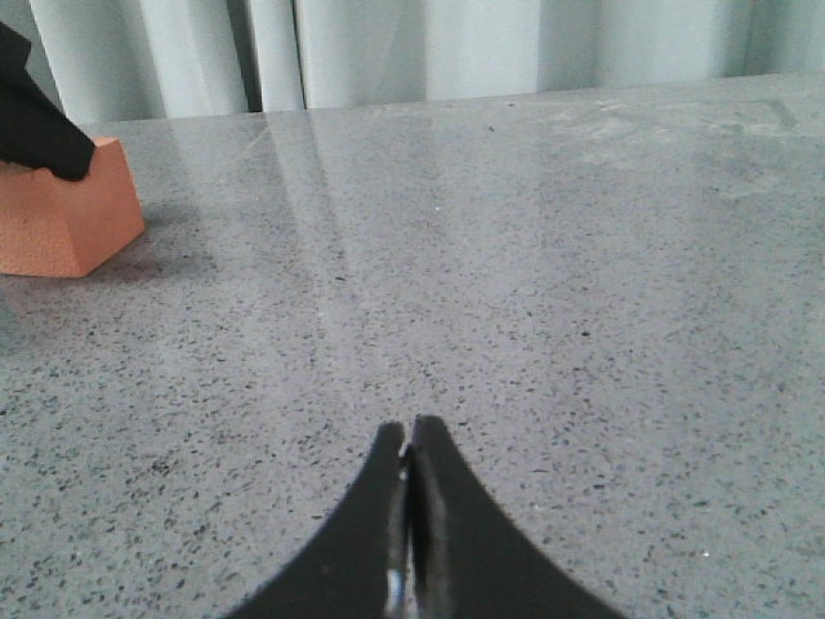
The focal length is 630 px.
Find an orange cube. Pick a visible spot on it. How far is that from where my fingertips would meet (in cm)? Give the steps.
Where the fingertips would meet: at (424, 468), depth ≈ 11.7 cm
Orange cube: at (61, 226), depth ≈ 33.4 cm
Ahead = object depth − fingertip depth = 33.4 − 11.7 = 21.7 cm
Right of the fingertips ≈ -18.4 cm
Down from the fingertips ≈ -6.8 cm
Straight-line distance = √(ahead² + right² + down²) = √(21.7² + (-18.4)² + (-6.8)²) = 29.3 cm
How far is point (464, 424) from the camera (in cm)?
22.2
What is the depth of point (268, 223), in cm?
39.6
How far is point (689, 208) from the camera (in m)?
0.36
